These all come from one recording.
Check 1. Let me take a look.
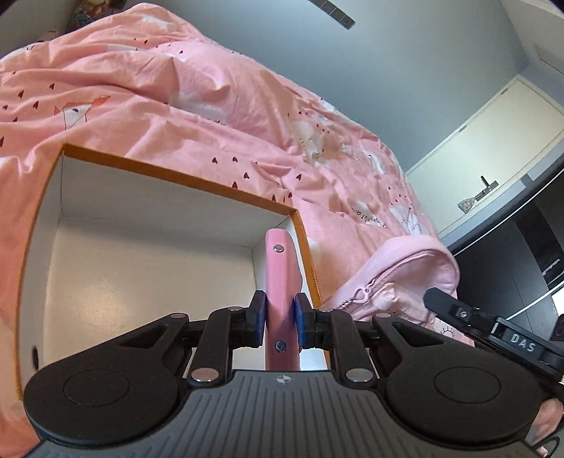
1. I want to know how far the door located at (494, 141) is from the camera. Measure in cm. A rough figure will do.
165
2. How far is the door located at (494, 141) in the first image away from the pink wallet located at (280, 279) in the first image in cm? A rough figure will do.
254
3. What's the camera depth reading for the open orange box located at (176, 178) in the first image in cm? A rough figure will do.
25
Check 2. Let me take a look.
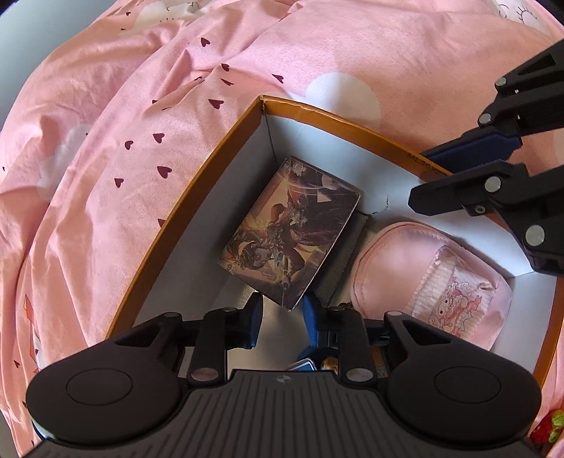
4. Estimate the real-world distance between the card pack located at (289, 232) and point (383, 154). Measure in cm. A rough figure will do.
7
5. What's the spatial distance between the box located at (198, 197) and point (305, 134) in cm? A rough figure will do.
7
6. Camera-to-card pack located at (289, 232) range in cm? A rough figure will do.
16
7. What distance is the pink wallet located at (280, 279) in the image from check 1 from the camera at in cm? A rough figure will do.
15
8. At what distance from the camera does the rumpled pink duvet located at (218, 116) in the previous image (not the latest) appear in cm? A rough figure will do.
53
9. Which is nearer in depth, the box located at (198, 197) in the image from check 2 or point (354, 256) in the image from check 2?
box located at (198, 197) in the image from check 2
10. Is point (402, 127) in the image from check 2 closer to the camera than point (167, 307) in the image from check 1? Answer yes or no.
yes
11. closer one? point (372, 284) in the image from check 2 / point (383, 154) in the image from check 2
point (383, 154) in the image from check 2
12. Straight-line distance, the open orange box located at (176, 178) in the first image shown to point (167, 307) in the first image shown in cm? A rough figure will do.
15
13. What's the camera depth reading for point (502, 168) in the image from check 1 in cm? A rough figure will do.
156
